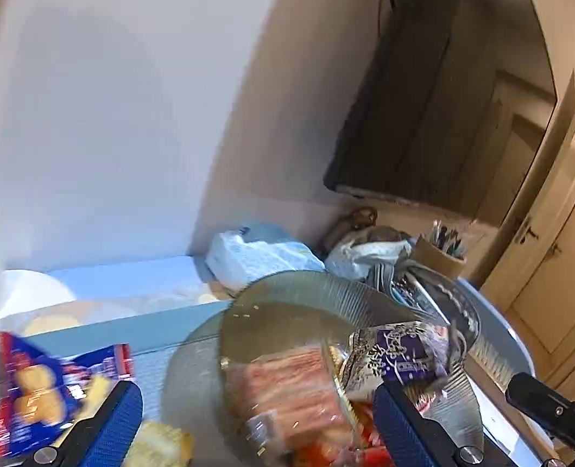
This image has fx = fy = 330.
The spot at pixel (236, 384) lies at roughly 8.0 inches from the camera.
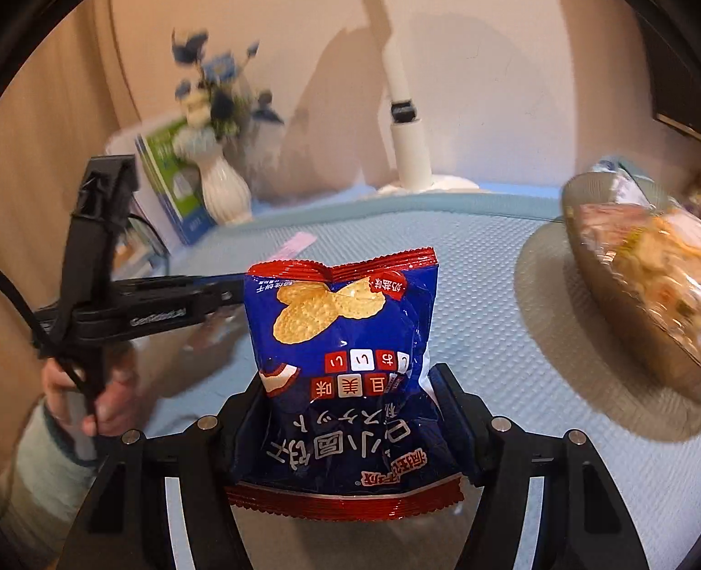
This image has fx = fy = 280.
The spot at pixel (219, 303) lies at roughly 6.7 inches from the camera.
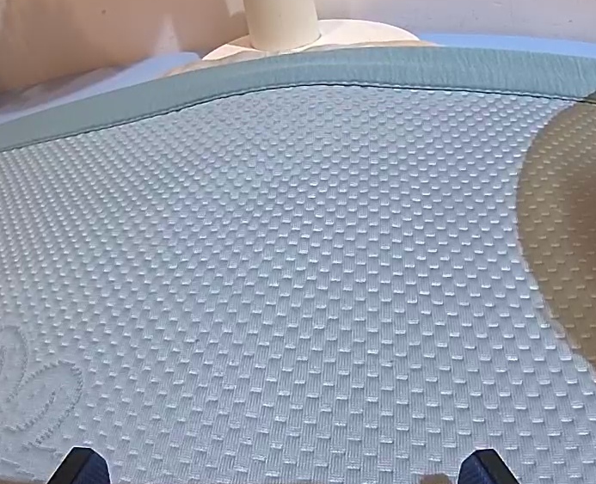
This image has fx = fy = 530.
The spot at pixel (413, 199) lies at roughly 8.4 inches from the camera.
